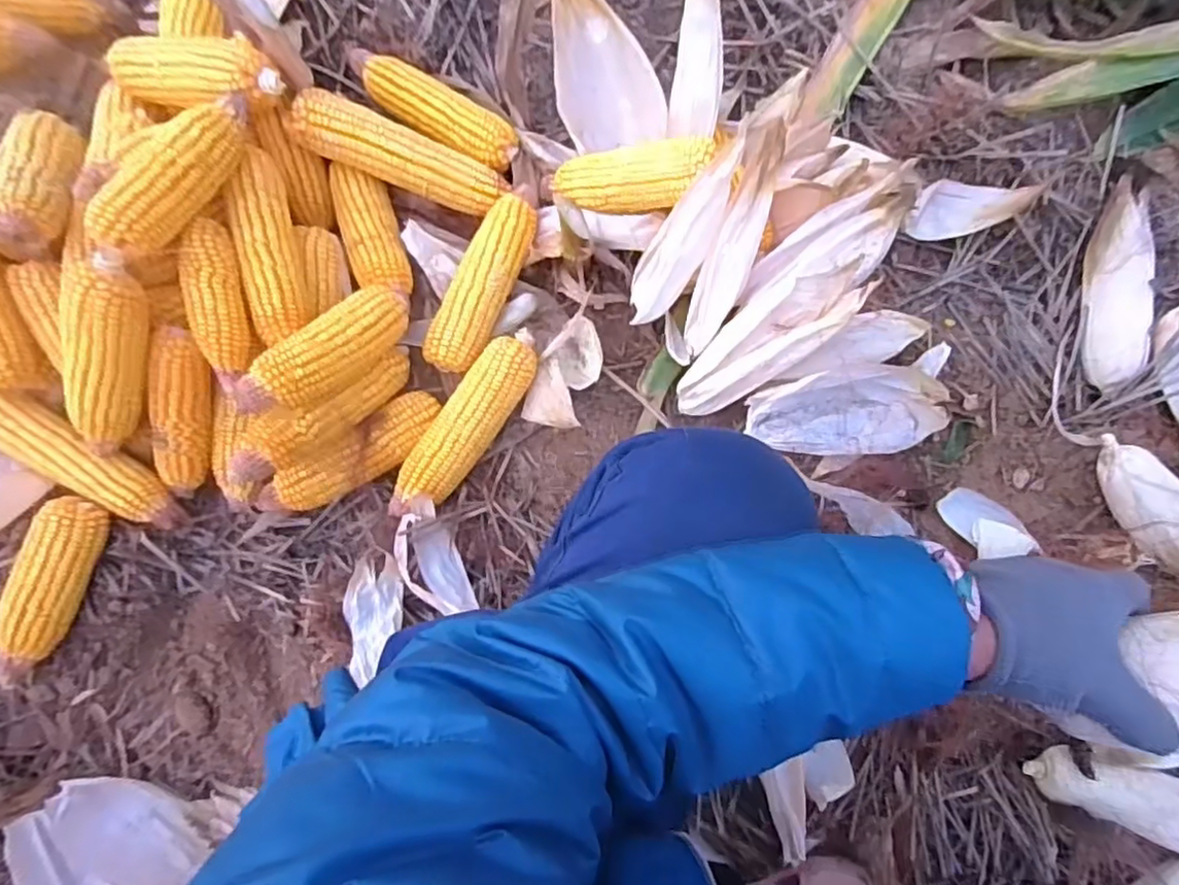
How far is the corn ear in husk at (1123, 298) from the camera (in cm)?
73.3
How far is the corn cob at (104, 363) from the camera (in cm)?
59.2
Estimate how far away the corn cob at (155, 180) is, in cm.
57.9
